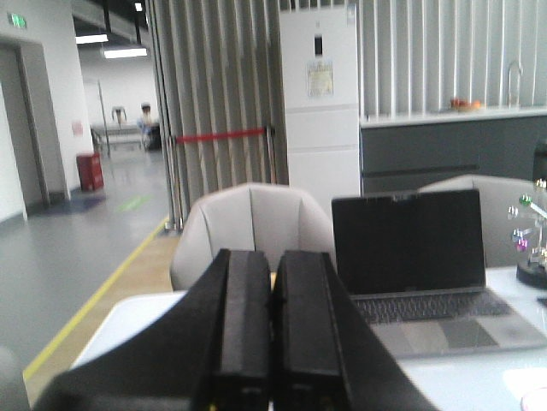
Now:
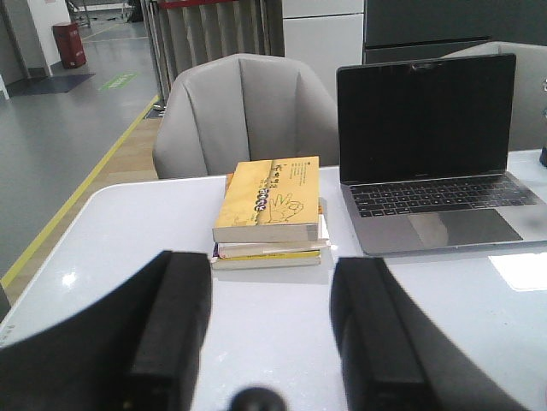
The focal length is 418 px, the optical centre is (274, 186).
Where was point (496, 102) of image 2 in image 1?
[467, 227]
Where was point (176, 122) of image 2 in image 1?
[193, 241]
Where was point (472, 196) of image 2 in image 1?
[455, 308]
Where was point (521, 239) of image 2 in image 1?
[499, 345]
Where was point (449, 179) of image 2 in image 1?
[436, 293]
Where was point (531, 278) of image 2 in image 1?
[507, 380]
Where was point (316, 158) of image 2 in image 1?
hidden
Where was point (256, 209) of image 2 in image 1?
hidden
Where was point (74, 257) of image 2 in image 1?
hidden
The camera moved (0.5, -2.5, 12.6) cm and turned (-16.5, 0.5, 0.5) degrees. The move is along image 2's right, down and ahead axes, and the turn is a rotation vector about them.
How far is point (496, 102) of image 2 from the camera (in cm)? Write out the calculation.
Same point in image 1: (467, 227)
Lens distortion: small
With the camera's turn undone = (467, 227) rotated by (16.5, -0.5, -0.5) degrees = (465, 104)
Shift in x = 465 - 496 = -31 px
Pixels from centre = 465 - 274 = 191 px
Depth = (focal length * move right - pixels from centre * move ahead) / shift = (418 * 0.5 - 191 * 12.6) / (-31) = (209 - 2406.6) / (-31) = -2197.6 / (-31) = 70.9 cm
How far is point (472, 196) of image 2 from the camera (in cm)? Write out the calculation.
Same point in image 1: (455, 308)
Lens distortion: small
With the camera's turn undone = (455, 308) rotated by (16.5, -0.5, -0.5) degrees = (444, 183)
Shift in x = 444 - 472 = -28 px
Pixels from centre = 444 - 274 = 170 px
Depth = (focal length * move right - pixels from centre * move ahead) / shift = (418 * 0.5 - 170 * 12.6) / (-28) = (209 - 2142) / (-28) = -1933 / (-28) = 69.0 cm
